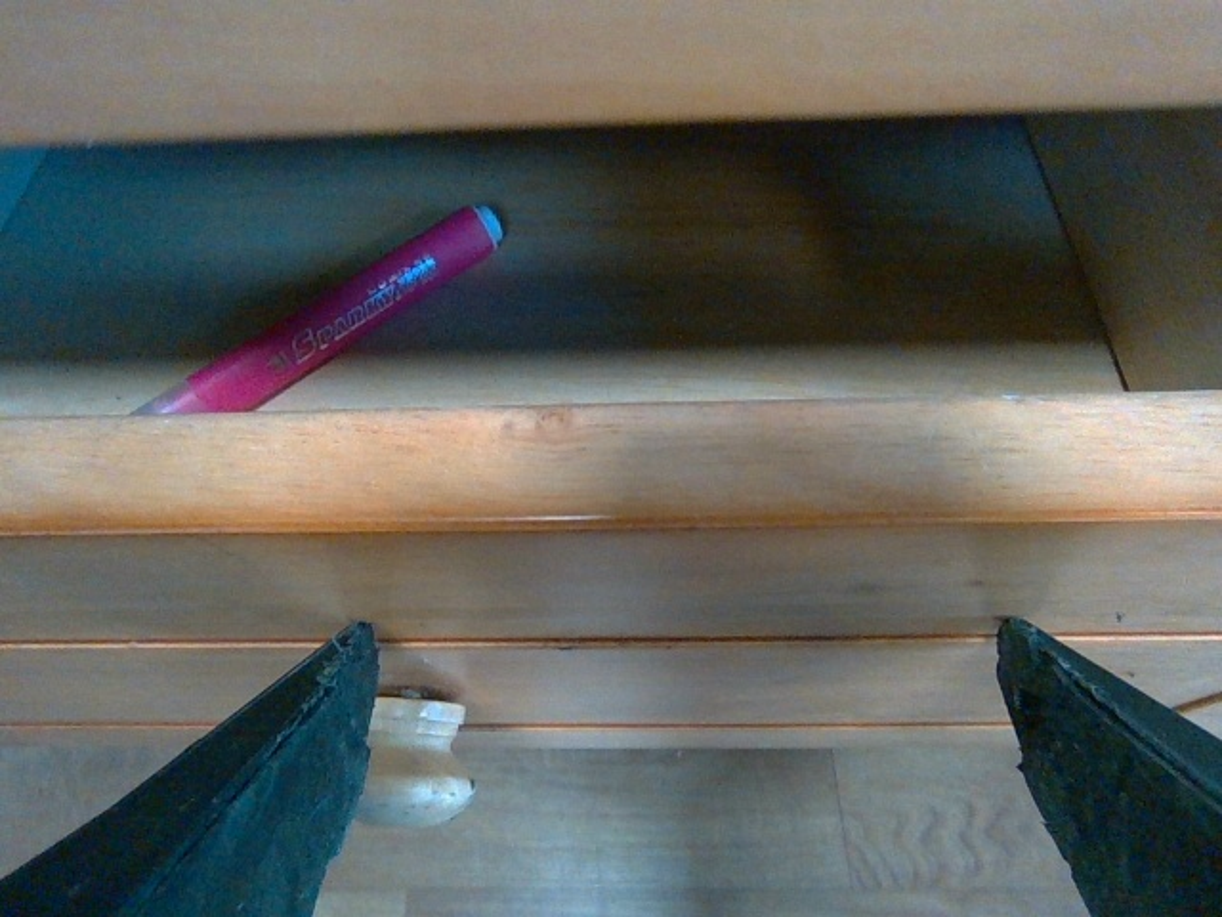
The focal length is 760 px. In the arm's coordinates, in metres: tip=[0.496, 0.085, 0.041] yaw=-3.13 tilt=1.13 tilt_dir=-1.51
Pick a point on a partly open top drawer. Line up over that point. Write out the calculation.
Partly open top drawer: pixel (575, 470)
Going straight down, the gripper lands at: (672, 638)
Gap right in the image ~ -0.009 m
Gap up in the image ~ 0.004 m
Image right, in the arm's axes = (cos(yaw), sin(yaw)) = (cos(-3.13), sin(-3.13)) = (-1.000, -0.012)
Image up, in the arm's axes = (-sin(yaw), cos(yaw)) = (0.012, -1.000)
Move = gap right * image right + gap up * image up = -0.009 * (-1.000, -0.012) + 0.004 * (0.012, -1.000) = (0.009, -0.004) m
New position = tip + move = (0.496, 0.085) + (0.009, -0.004) = (0.505, 0.081) m
Distance to move = sqrt(0.009**2 + (-0.004)**2) = 0.010 m
Lined up already (within 0.02 m)? 0.010 < 0.02, so yes
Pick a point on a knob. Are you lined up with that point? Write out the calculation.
Knob: pixel (419, 761)
Going straight down, the gripper lands at: (672, 638)
Gap right in the image ~ -0.037 m
Gap up in the image ~ -0.012 m
Image right, in the arm's axes = (cos(yaw), sin(yaw)) = (cos(-3.13), sin(-3.13)) = (-1.000, -0.012)
Image up, in the arm's axes = (-sin(yaw), cos(yaw)) = (0.012, -1.000)
Move = gap right * image right + gap up * image up = -0.037 * (-1.000, -0.012) + (-0.012) * (0.012, -1.000) = (0.037, 0.012) m
New position = tip + move = (0.496, 0.085) + (0.037, 0.012) = (0.533, 0.097) m
Distance to move = sqrt(0.037**2 + 0.012**2) = 0.039 m
Lined up (within 0.02 m)? 0.039 >= 0.02, so no
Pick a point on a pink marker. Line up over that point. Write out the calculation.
Pink marker: pixel (319, 329)
Going straight down, the gripper lands at: (672, 638)
Gap right in the image ~ -0.098 m
Gap up in the image ~ 0.115 m
Image right, in the arm's axes = (cos(yaw), sin(yaw)) = (cos(-3.13), sin(-3.13)) = (-1.000, -0.012)
Image up, in the arm's axes = (-sin(yaw), cos(yaw)) = (0.012, -1.000)
Move = gap right * image right + gap up * image up = -0.098 * (-1.000, -0.012) + 0.115 * (0.012, -1.000) = (0.099, -0.114) m
New position = tip + move = (0.496, 0.085) + (0.099, -0.114) = (0.595, -0.029) m
Distance to move = sqrt(0.099**2 + (-0.114)**2) = 0.151 m
Lined up already (within 0.02 m)? 0.151 >= 0.02, so no
